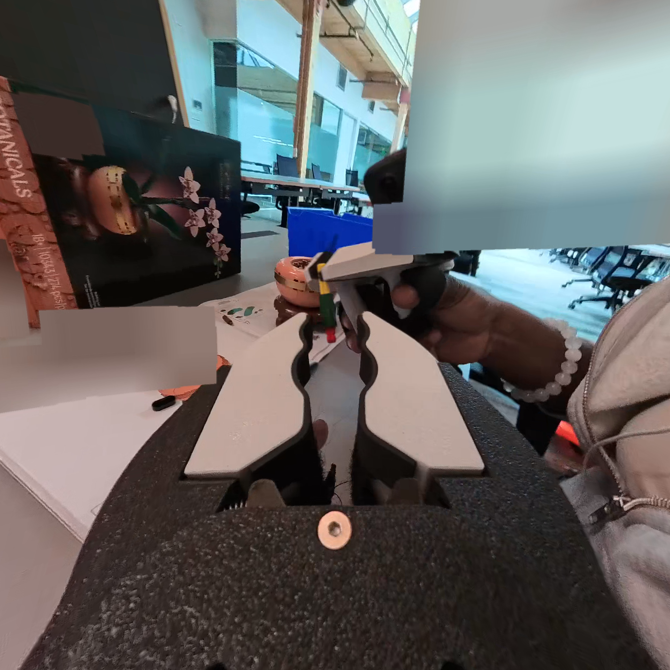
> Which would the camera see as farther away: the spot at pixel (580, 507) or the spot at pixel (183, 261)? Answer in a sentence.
Of the spot at pixel (580, 507) and the spot at pixel (183, 261), the more distant from the viewpoint is the spot at pixel (183, 261).
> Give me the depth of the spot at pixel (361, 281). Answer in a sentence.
From where the picture was taken, the spot at pixel (361, 281) is about 183 mm away.
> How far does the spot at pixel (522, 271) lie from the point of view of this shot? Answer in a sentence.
The spot at pixel (522, 271) has a depth from the camera of 4386 mm.
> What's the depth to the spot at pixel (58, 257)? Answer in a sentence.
Relative to the camera, the spot at pixel (58, 257) sits at a depth of 254 mm.
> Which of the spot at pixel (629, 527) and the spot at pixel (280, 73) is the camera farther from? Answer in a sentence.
In terms of distance to the camera, between the spot at pixel (629, 527) and the spot at pixel (280, 73) the larger belongs to the spot at pixel (280, 73).
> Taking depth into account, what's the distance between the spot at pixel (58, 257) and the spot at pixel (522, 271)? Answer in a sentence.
The distance from the spot at pixel (58, 257) to the spot at pixel (522, 271) is 5296 mm.
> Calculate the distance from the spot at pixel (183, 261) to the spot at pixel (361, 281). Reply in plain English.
Straight-line distance, the spot at pixel (183, 261) to the spot at pixel (361, 281): 295 mm.
